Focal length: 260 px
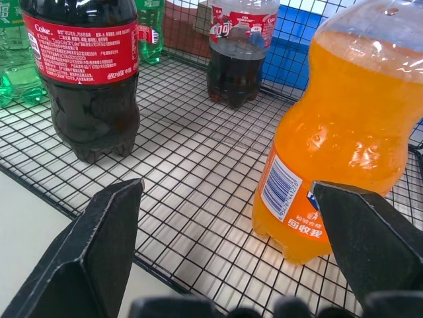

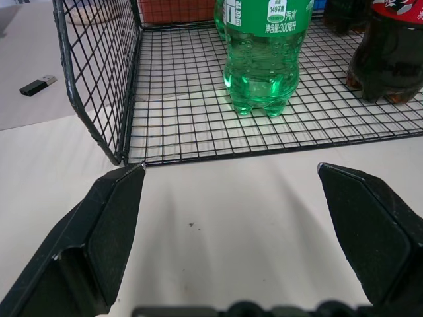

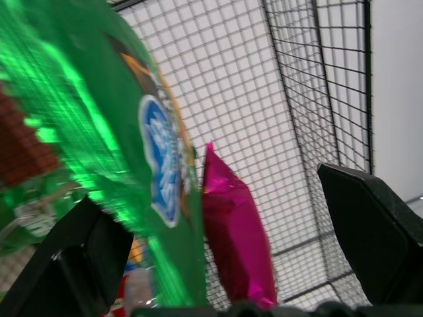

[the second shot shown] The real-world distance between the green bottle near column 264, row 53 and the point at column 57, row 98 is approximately 0.197 metres.
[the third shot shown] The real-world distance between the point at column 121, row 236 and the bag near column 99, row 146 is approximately 0.029 metres.
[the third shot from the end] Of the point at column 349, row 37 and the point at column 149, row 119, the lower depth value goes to the point at column 349, row 37.
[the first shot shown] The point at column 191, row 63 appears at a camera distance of 0.380 metres.
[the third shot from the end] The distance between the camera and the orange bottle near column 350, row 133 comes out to 0.112 metres.
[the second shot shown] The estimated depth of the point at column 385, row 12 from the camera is 0.184 metres.
